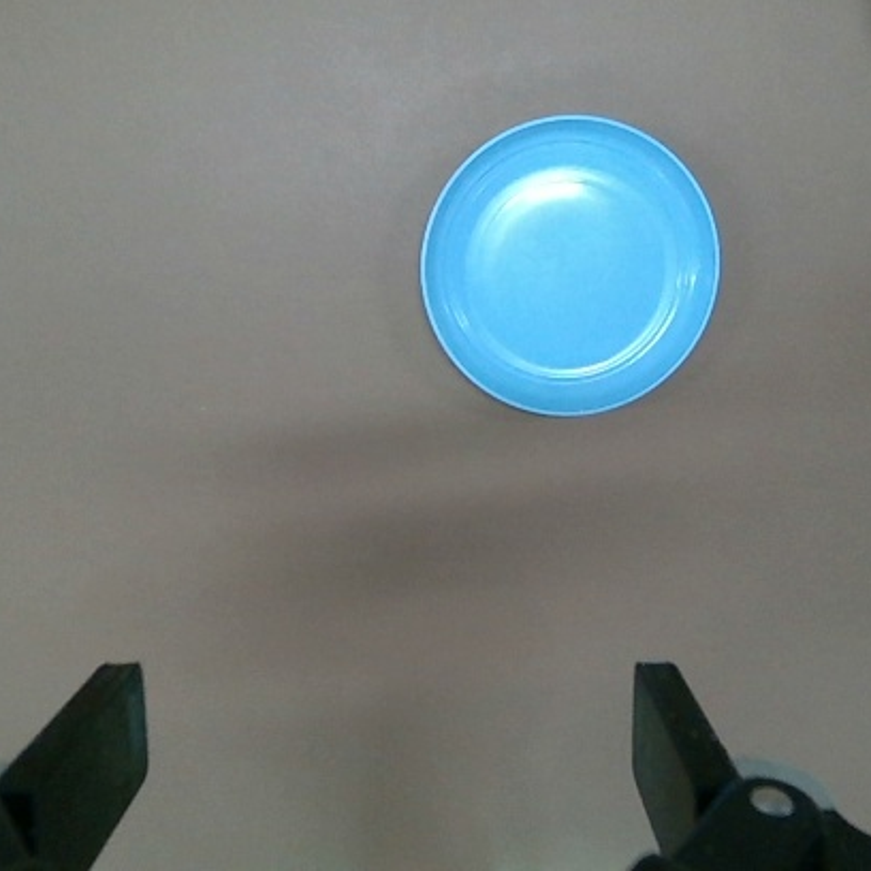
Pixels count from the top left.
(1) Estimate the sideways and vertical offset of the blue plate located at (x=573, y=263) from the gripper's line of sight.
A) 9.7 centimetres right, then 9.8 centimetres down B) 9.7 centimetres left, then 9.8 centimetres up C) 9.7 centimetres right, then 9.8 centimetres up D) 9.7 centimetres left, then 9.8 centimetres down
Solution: C) 9.7 centimetres right, then 9.8 centimetres up
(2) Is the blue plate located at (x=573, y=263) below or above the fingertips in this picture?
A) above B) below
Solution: A) above
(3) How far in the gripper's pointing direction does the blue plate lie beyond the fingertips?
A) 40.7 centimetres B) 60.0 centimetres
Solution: A) 40.7 centimetres
